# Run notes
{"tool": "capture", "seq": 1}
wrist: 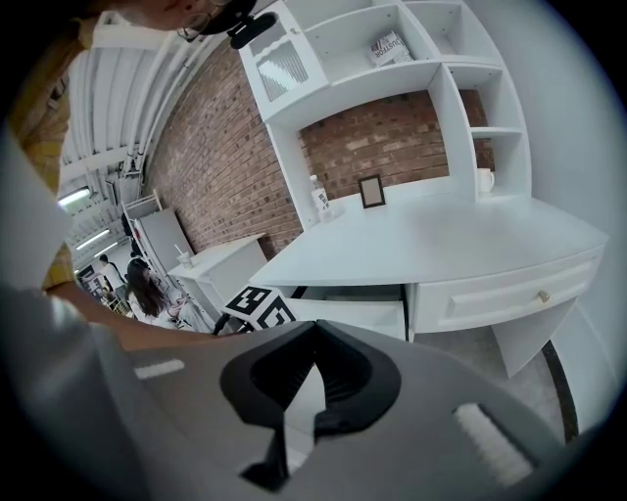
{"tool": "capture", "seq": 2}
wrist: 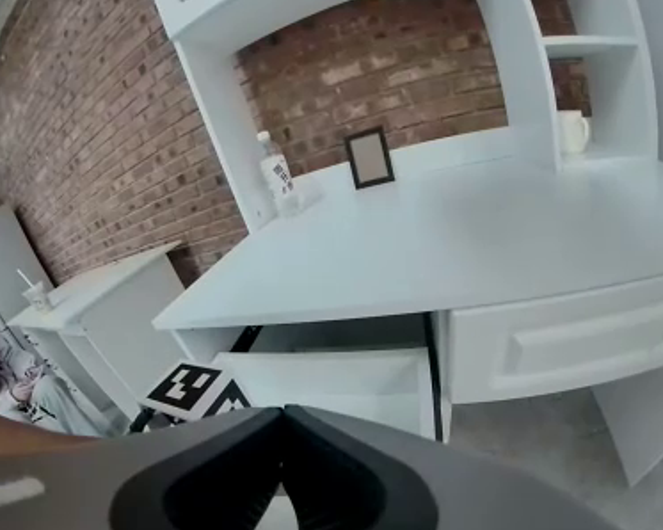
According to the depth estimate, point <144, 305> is 32.5 inches from the camera.
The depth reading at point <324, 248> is 16.3 inches.
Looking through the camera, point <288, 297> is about 12.0 inches away.
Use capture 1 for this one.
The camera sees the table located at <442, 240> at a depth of 9.9 inches.
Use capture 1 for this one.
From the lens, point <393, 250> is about 11.4 inches away.
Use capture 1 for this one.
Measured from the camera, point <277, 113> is 17.7 inches away.
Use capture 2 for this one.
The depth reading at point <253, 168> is 26.9 inches.
